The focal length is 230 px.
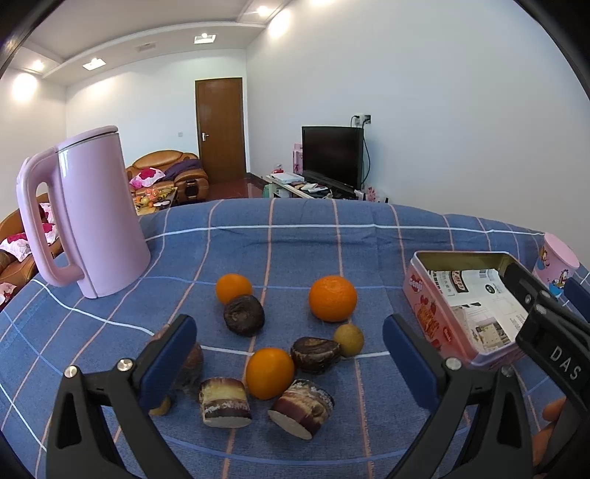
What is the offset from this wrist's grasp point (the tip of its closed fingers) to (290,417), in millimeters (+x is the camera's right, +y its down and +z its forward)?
(1, 59, -28)

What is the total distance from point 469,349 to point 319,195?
1.608 metres

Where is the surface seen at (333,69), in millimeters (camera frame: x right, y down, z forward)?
(391, -1583, 1460)

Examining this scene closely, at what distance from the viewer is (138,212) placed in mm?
1490

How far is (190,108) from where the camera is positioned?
3.176 metres

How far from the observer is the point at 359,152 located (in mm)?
1373

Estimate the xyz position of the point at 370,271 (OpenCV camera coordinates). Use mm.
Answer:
(103, 25, 271)

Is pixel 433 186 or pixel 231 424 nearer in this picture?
pixel 231 424

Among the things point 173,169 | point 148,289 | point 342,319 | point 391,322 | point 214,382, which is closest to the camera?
point 391,322

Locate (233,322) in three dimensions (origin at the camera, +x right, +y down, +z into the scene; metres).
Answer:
(-0.048, 0.063, 0.189)

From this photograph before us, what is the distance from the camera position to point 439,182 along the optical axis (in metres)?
1.021

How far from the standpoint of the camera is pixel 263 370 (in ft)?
0.450

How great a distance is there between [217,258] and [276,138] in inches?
115.50

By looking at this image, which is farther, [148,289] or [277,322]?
[148,289]

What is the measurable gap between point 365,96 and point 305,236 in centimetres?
158.9

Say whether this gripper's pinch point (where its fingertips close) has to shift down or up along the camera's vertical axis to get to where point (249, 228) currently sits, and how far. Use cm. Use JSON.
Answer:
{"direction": "up", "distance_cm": 6.6}

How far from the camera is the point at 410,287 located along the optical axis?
0.225m

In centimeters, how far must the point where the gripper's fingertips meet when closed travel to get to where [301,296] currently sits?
11.5

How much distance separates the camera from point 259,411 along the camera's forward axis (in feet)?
0.432

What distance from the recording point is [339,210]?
1.011 ft

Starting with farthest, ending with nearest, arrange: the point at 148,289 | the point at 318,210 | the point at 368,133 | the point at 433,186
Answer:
the point at 368,133, the point at 433,186, the point at 318,210, the point at 148,289

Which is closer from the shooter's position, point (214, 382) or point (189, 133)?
point (214, 382)

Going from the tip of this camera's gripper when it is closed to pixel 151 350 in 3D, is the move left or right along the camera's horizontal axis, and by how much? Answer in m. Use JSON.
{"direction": "left", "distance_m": 0.053}

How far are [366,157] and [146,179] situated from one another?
2892 mm

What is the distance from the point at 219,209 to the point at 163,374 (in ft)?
0.934

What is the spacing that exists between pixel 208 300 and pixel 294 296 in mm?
96

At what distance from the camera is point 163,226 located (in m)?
0.334
